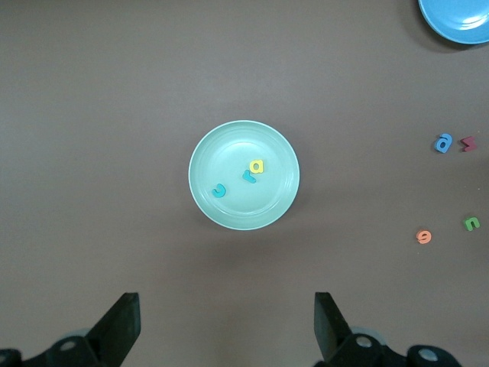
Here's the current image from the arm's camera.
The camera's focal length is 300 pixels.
> The green plate located at (223, 156) is the target. How far do I shift sideways and vertically to align? No need to be exact. Reply in plain English.
Along its own axes, the gripper should go toward the green plate located at (223, 156) by 0.03 m left and 0.08 m up.
> How far in front of the end effector tip, along its axis, is the green plate located at (223, 156)? No need to be exact. Reply in plain English.
The remaining forward travel before the fingers are even with the green plate located at (223, 156) is 0.38 m.
